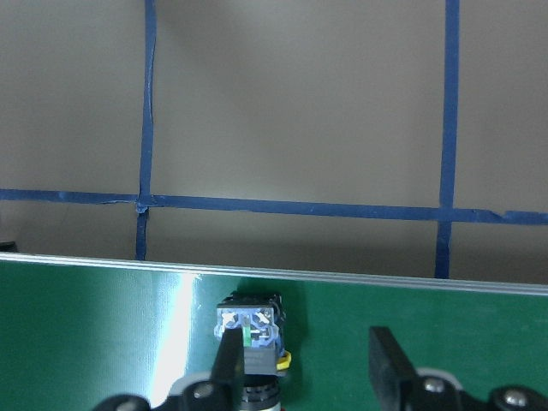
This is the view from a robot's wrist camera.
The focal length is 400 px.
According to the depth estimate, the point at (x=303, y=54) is thirty-two centimetres from the camera.
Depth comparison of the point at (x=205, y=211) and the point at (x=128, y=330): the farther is the point at (x=205, y=211).
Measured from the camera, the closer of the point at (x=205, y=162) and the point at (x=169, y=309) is the point at (x=169, y=309).
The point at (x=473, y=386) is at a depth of twenty-three centimetres.
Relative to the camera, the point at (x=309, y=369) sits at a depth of twenty-five centimetres.
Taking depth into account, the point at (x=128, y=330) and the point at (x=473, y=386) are twenty-two centimetres apart.
